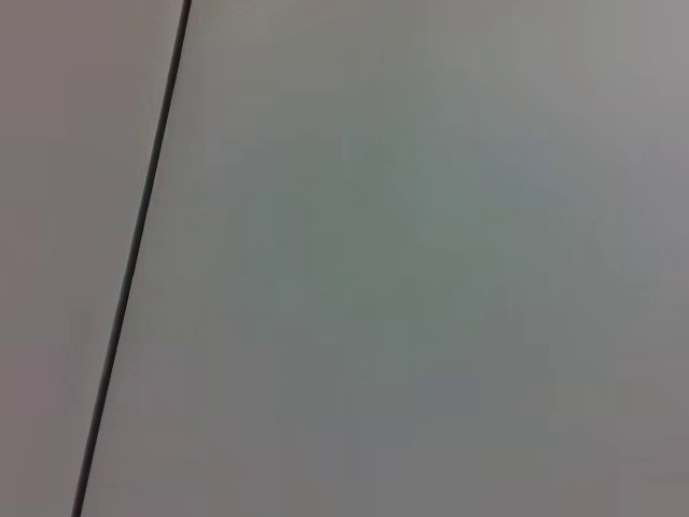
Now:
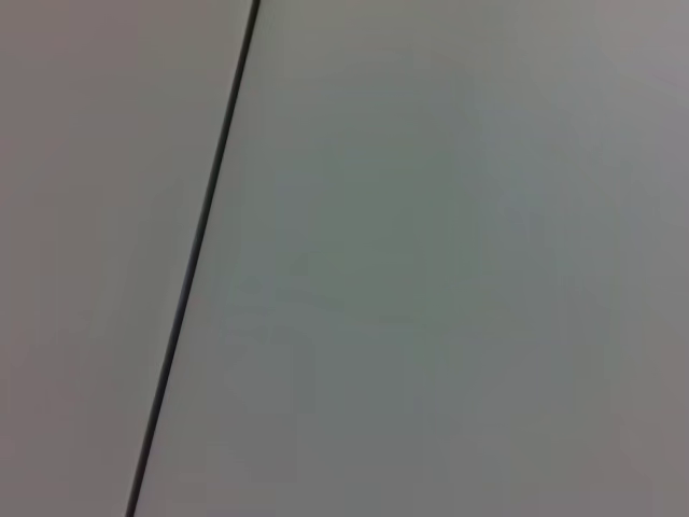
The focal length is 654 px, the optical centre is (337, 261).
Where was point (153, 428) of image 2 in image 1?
[80, 498]
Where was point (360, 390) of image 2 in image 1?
[290, 445]
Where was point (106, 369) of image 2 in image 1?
[28, 442]
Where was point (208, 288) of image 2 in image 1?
[133, 351]
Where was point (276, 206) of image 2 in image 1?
[200, 266]
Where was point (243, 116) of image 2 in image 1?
[165, 179]
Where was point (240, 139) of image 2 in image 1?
[162, 201]
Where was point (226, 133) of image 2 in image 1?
[148, 195]
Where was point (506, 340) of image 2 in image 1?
[429, 386]
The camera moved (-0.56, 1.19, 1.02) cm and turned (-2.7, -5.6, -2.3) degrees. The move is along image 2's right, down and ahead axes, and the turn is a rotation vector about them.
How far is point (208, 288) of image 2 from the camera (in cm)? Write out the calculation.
Match in image 1: (133, 351)
Lens distortion: small
With the camera's turn undone = (133, 351) rotated by (2.7, 5.6, 2.3) degrees = (199, 311)
Shift in y = 311 - 288 = 23 px
Pixels from centre = 311 - 261 = 50 px
Depth = (focal length * move down - pixels from centre * move ahead) / shift = (654 * 1.19 - 50 * 1.02) / 23 = (778.26 - 51) / 23 = 727.26 / 23 = 31.6 cm
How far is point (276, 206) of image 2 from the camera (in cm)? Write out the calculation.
Match in image 1: (200, 266)
Lens distortion: small
With the camera's turn undone = (200, 266) rotated by (2.7, 5.6, 2.3) degrees = (266, 231)
Shift in y = 231 - 206 = 25 px
Pixels from centre = 231 - 261 = -30 px
Depth = (focal length * move down - pixels from centre * move ahead) / shift = (654 * 1.19 - (-30) * 1.02) / 25 = (778.26 - (-30.6)) / 25 = 808.86 / 25 = 32.4 cm
